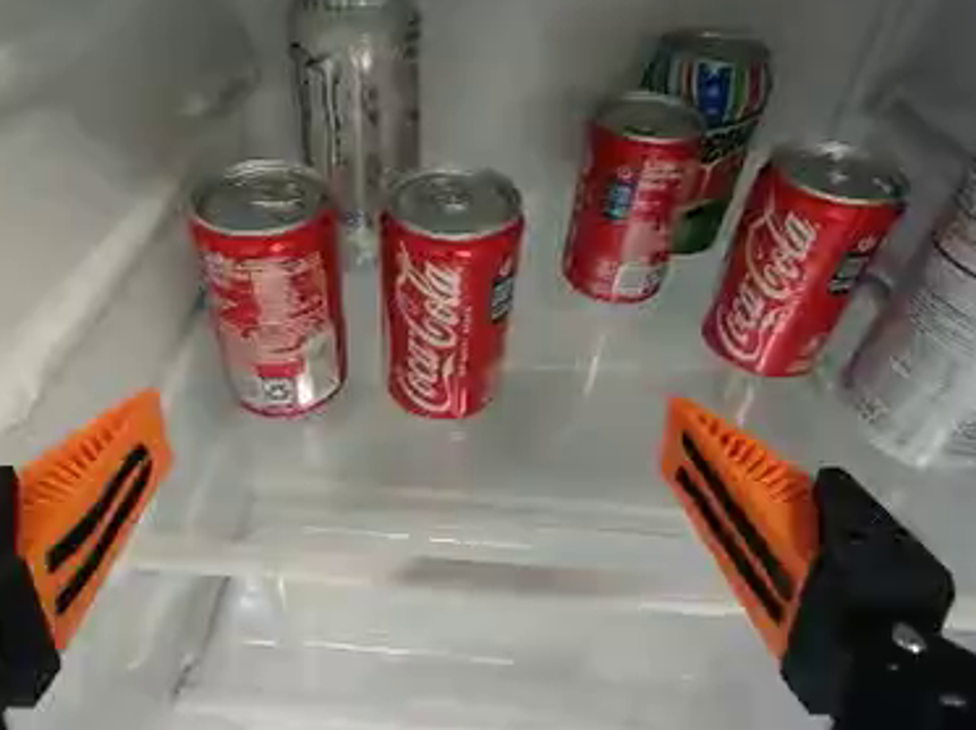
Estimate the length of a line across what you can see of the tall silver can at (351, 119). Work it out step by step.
Real size ≈ 5.8 cm
Edge pixels: (299, 119), (417, 119)
Size in pixels = 417 - 299 = 118 px
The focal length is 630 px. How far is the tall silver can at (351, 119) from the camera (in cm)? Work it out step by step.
Depth = focal length · real size / size in pixels = 630 · 5.8 / 118 = 31.0 cm
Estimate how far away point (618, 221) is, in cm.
31.8
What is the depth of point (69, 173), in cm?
22.1
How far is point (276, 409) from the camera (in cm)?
28.1
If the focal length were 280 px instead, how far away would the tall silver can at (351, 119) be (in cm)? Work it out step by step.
Depth = focal length · real size / size in pixels = 280 · 5.8 / 118 = 13.8 cm
